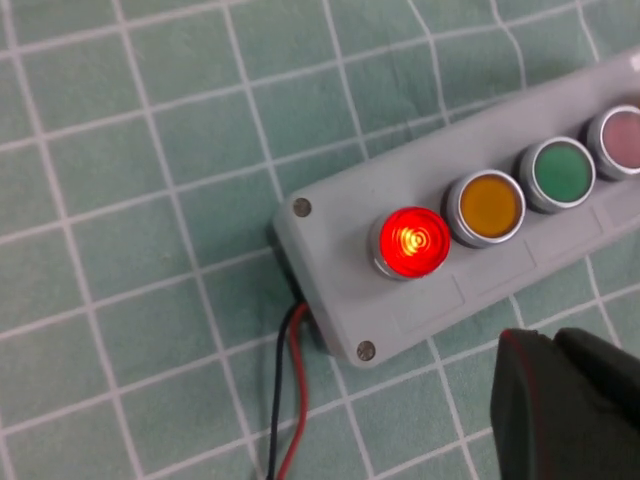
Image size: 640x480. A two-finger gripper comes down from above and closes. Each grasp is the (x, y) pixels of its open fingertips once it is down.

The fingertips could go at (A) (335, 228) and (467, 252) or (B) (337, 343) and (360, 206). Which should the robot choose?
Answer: A

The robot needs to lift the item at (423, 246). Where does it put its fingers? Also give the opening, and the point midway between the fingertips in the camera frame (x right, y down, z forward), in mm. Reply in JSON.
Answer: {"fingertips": [[375, 187], [427, 306]], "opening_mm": 48, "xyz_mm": [32, 0, 223]}

